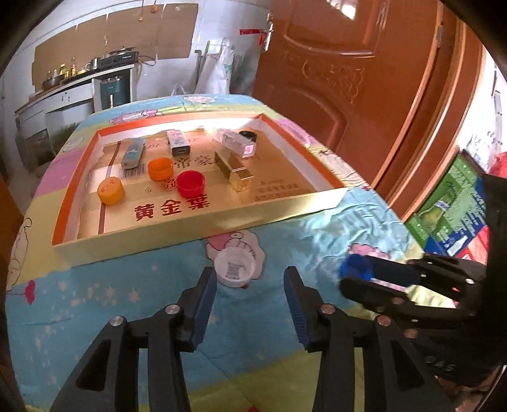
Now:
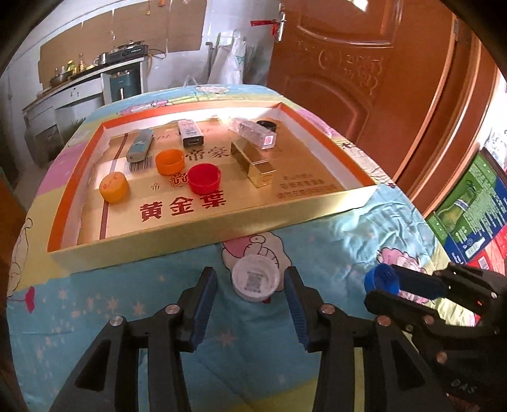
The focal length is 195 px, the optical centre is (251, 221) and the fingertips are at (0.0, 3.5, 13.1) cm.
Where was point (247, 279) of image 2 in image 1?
[227, 268]
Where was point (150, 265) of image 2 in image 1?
[144, 257]
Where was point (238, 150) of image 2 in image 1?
[221, 158]
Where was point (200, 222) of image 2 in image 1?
[187, 221]
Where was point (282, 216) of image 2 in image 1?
[258, 216]
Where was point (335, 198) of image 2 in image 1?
[305, 199]
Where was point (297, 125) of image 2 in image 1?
[276, 135]
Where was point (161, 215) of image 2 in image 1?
[153, 215]
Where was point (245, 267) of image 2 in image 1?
[225, 259]
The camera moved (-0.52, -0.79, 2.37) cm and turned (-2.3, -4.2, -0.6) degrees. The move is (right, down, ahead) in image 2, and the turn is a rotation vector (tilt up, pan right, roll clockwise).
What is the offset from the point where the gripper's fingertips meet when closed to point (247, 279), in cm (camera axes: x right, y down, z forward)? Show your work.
Same point in image 1: (227, 268)
Lens distortion: small
With the camera's turn undone = (227, 268) rotated by (2.3, 4.2, 0.6) degrees = (241, 259)
Parallax in y = 259 - 279 = -20 px
Pixels from centre = 259 - 221 = 38 px
Depth = (focal length * move down - pixels from centre * move ahead) / parallax = (195 * (-0.79) - 38 * 2.37) / (-20) = (-154.05 - 90.06) / (-20) = -244.11 / (-20) = 12.2 cm
Right of the camera = (x - centre x) * depth / focal length = (247 - 251) * 12.2 / 195 = -0.3 cm
Down from the camera = (y - centre y) * depth / focal length = (279 - 221) * 12.2 / 195 = 3.6 cm
Offset = (right, down, depth) - fingertips = (-0.3, 3.6, 12.2) - (0.0, 3.5, 13.1) = (-0.3, 0.1, -0.9) cm
Between the fingers? yes
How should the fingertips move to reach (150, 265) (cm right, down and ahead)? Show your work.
Same point in image 1: (144, 257)
Lens distortion: noticeable, but triangulation still works here
With the camera's turn undone = (144, 257) rotated by (2.3, 4.2, 0.6) degrees = (162, 247)
Parallax in y = 247 - 265 = -18 px
Pixels from centre = 247 - 221 = 26 px
Depth = (focal length * move down - pixels from centre * move ahead) / parallax = (195 * (-0.79) - 26 * 2.37) / (-18) = (-154.05 - 61.62) / (-18) = -215.67 / (-18) = 12.0 cm
Right of the camera ≈ -7.0 cm
Down from the camera ≈ 3.0 cm
Offset = (right, down, depth) - fingertips = (-7.0, 3.0, 12.0) - (0.0, 3.5, 13.1) = (-7.0, -0.5, -1.1) cm
Between the fingers? no
